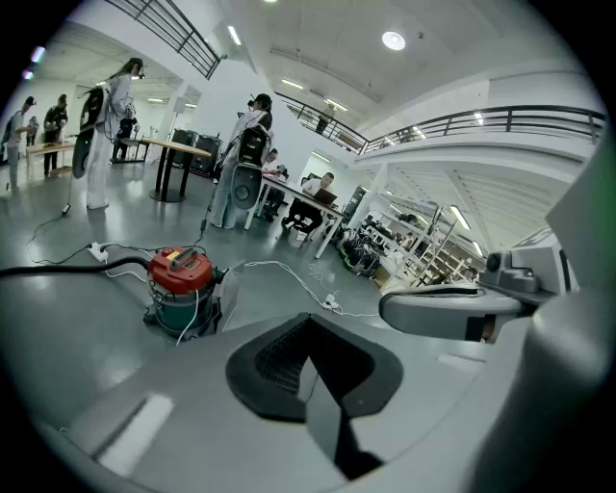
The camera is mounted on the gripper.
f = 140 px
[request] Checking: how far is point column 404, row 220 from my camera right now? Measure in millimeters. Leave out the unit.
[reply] 2284
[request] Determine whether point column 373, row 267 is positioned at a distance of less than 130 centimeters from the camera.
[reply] Nope.
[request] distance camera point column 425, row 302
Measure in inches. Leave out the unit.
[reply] 2.9
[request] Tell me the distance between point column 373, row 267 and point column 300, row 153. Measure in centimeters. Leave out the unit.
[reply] 355.0
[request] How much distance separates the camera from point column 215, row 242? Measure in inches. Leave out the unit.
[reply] 53.4
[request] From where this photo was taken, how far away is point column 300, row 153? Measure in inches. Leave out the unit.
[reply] 147.3
